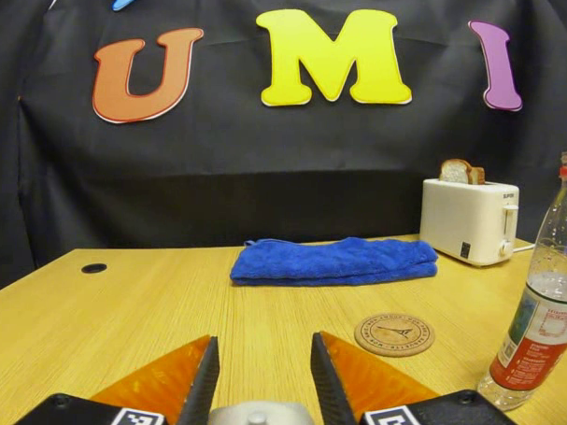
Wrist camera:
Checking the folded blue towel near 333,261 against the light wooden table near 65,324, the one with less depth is the light wooden table.
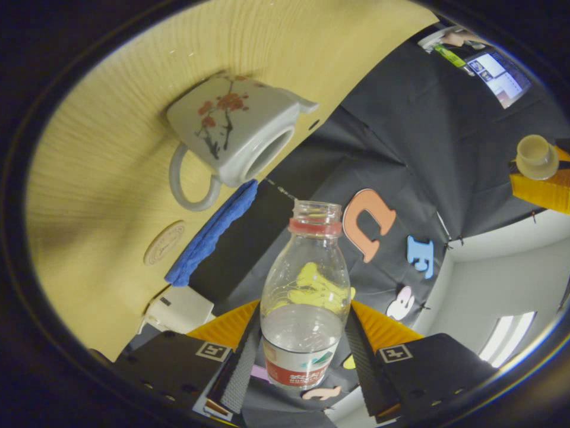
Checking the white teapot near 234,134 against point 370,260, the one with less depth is the white teapot near 234,134.
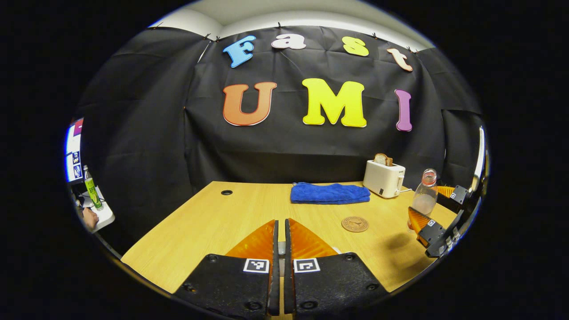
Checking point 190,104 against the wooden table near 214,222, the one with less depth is the wooden table near 214,222.
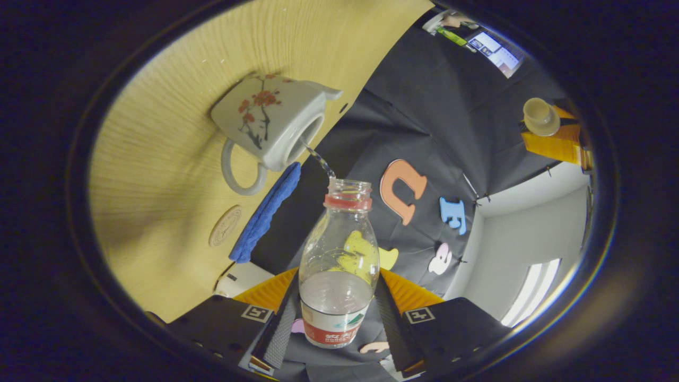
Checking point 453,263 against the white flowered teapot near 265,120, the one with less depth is the white flowered teapot near 265,120.
